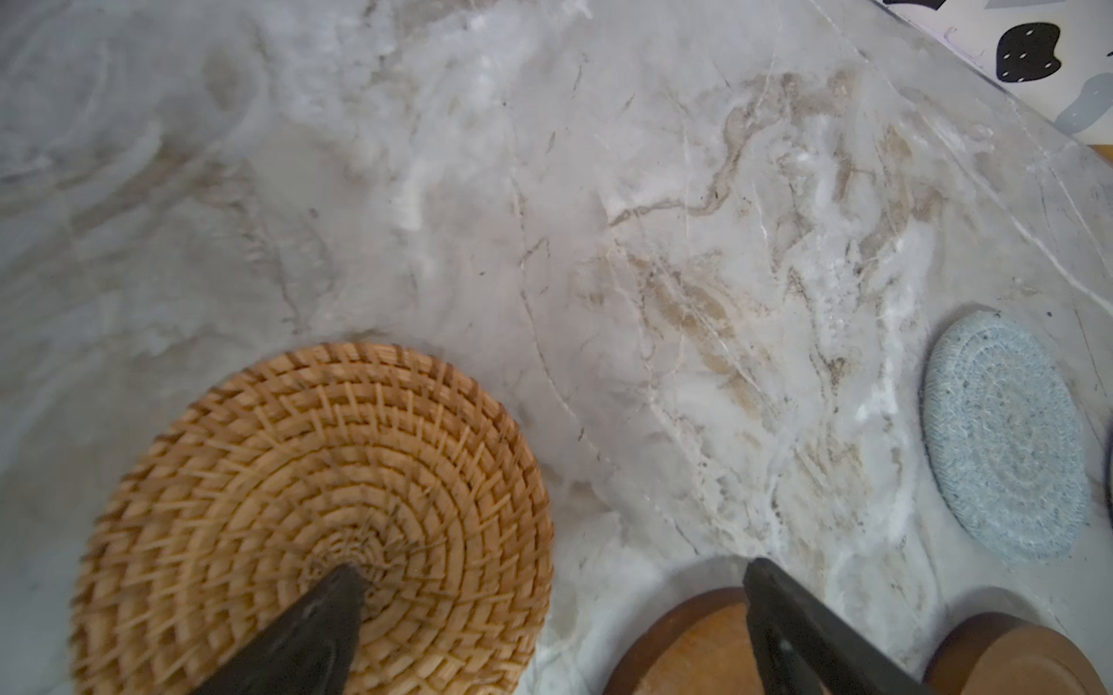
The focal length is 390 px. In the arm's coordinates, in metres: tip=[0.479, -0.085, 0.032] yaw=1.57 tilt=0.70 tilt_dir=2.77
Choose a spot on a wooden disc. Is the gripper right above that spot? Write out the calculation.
Wooden disc: pixel (693, 650)
Spot straight below the gripper: (529, 572)
Offset right in the picture: about 0.049 m
Offset up in the picture: about -0.023 m
Picture right, in the arm's axes = (cos(yaw), sin(yaw)) = (cos(1.57), sin(1.57)) = (0.001, 1.000)
Picture up, in the arm's axes = (-sin(yaw), cos(yaw)) = (-1.000, 0.001)
Move = offset right * picture right + offset up * picture up = 0.049 * (0.001, 1.000) + (-0.023) * (-1.000, 0.001) = (0.023, 0.049) m
Target = tip + move = (0.479, -0.085) + (0.023, 0.049) = (0.502, -0.036) m
Length of the move = sqrt(0.023^2 + 0.049^2) = 0.054 m
Lined up (within 0.02 m)? 0.054 >= 0.02, so no
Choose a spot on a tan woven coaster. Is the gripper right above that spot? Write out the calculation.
Tan woven coaster: pixel (313, 517)
Spot straight below the gripper: (529, 572)
Offset right in the picture: about -0.055 m
Offset up in the picture: about 0.016 m
Picture right, in the arm's axes = (cos(yaw), sin(yaw)) = (cos(1.57), sin(1.57)) = (0.001, 1.000)
Picture up, in the arm's axes = (-sin(yaw), cos(yaw)) = (-1.000, 0.001)
Move = offset right * picture right + offset up * picture up = -0.055 * (0.001, 1.000) + 0.016 * (-1.000, 0.001) = (-0.016, -0.055) m
Target = tip + move = (0.479, -0.085) + (-0.016, -0.055) = (0.463, -0.140) m
Length of the move = sqrt((-0.016)^2 + (-0.055)^2) = 0.057 m
Lined up (within 0.02 m)? 0.057 >= 0.02, so no
